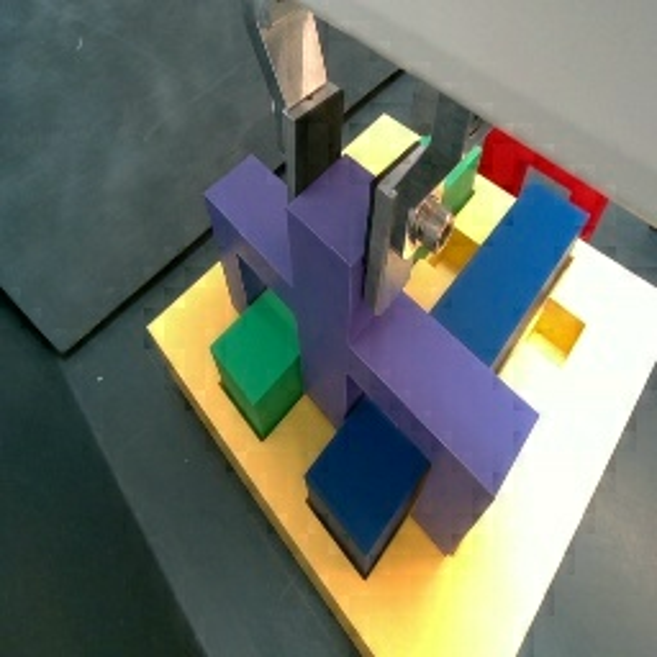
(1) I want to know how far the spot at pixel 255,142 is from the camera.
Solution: 373mm
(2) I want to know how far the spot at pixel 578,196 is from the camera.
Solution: 284mm
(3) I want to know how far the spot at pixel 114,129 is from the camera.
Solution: 317mm
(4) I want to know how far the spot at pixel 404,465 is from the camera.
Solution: 171mm
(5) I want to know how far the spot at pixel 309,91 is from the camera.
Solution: 131mm
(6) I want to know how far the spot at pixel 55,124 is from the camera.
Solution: 298mm
